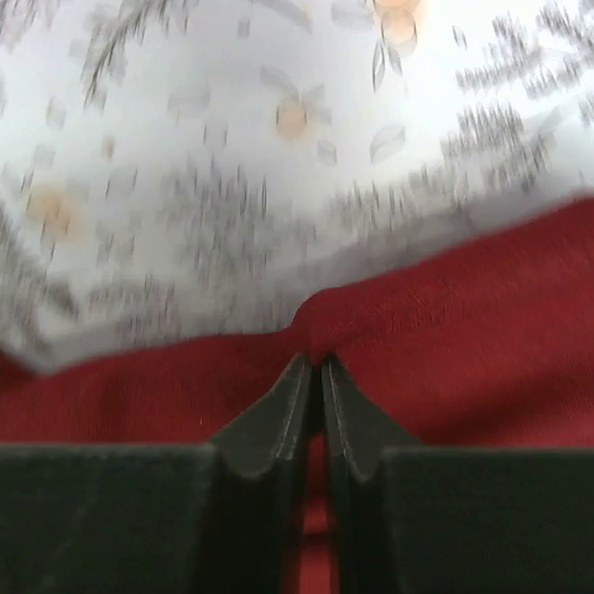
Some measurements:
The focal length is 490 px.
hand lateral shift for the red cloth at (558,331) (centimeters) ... right: 7.8
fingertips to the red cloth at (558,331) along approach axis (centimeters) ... 1.2
